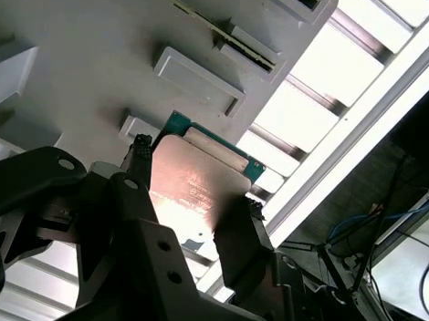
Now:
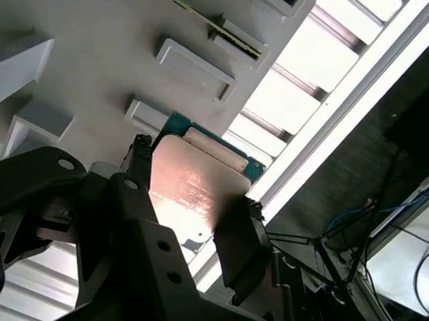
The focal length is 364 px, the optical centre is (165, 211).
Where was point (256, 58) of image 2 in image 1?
[270, 70]
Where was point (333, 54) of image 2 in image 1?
[355, 64]
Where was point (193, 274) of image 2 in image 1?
hidden
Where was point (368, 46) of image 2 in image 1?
[394, 54]
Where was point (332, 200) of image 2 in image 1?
[336, 205]
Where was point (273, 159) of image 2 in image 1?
[284, 179]
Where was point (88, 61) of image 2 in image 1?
[77, 72]
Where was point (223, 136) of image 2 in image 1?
hidden
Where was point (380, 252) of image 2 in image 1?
[385, 258]
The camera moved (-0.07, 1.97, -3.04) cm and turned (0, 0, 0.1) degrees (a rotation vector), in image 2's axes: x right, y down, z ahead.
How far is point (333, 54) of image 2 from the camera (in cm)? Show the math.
Match in image 1: (355, 64)
Lens distortion: small
With the camera's turn undone = (355, 64) rotated by (0, 0, -0.1) degrees = (355, 64)
Parallax in x = 355 − 333 = 22 px
Pixels from centre = 355 − 165 = 190 px
Depth = (focal length × move right − pixels from centre × move ahead) / parallax = (364 × (-0.07) − 190 × (-3.04)) / 22 = (-25.48 − (-577.6)) / 22 = 552.12 / 22 = 25.1 cm
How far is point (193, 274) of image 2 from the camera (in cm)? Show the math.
Match in image 1: hidden, so can't triangulate
Estimated depth ≈ 37.3 cm
